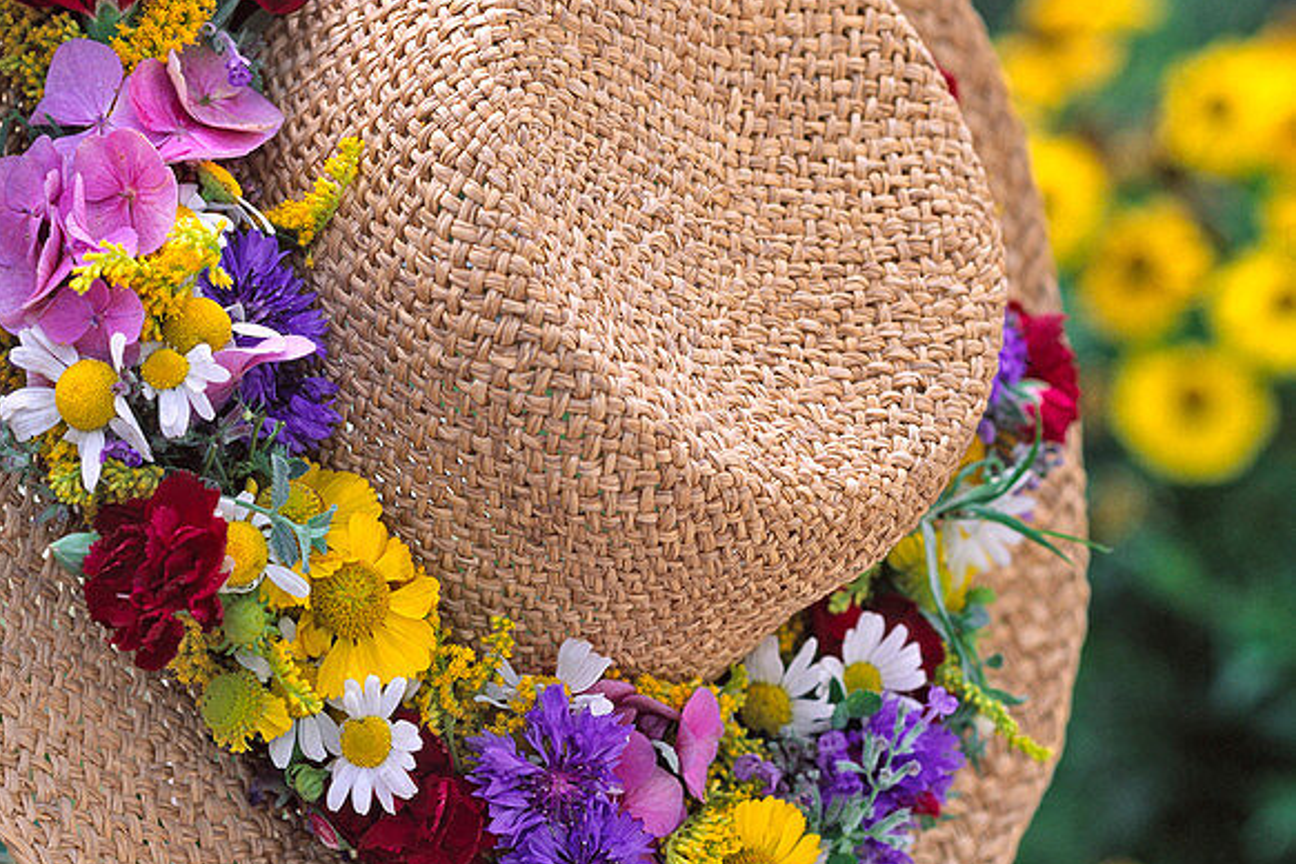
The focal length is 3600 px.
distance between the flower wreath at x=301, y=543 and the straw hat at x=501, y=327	0.066 meters
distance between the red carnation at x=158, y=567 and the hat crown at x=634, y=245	0.142 meters
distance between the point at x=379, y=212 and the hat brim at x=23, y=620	0.123 meters
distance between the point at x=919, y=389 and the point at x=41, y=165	0.214 meters
